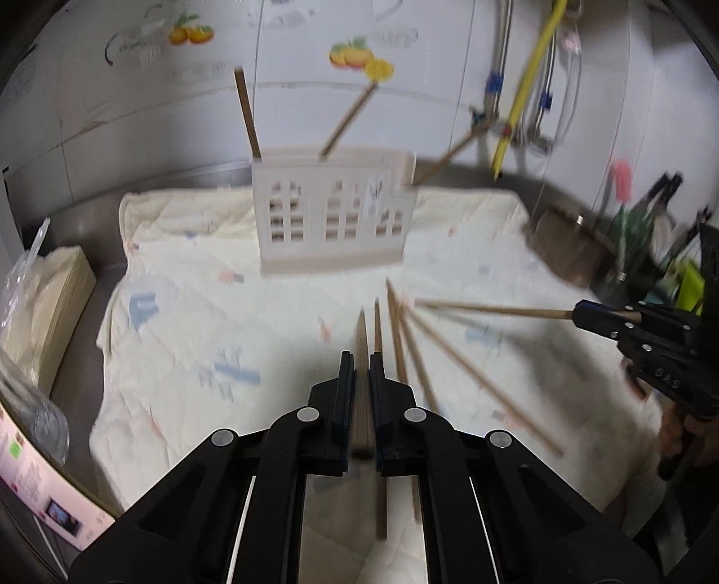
**which of the surface at (343, 148) and the surface at (462, 146) does the camera see from farther away**
The surface at (343, 148).

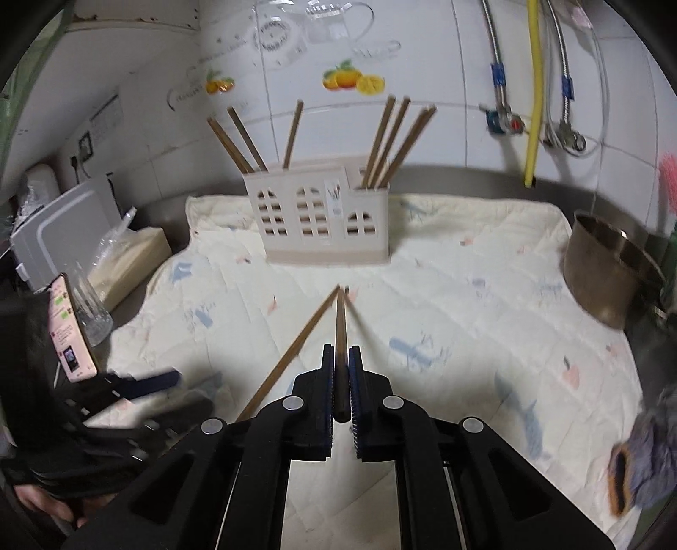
**which of the surface at (322, 141) and the surface at (453, 330) does the camera see from farther away**
The surface at (322, 141).

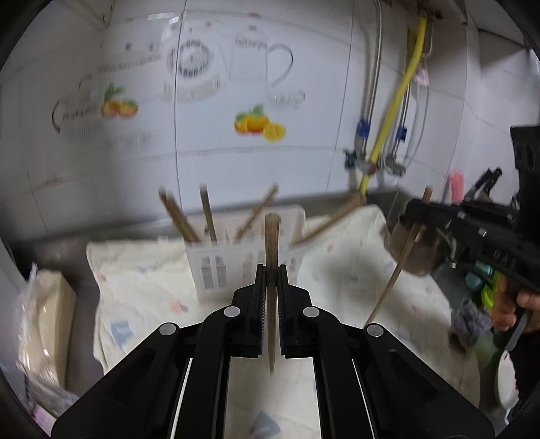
**which of the surface at (279, 260) and the surface at (410, 126) does the camera see from farther away**
The surface at (410, 126).

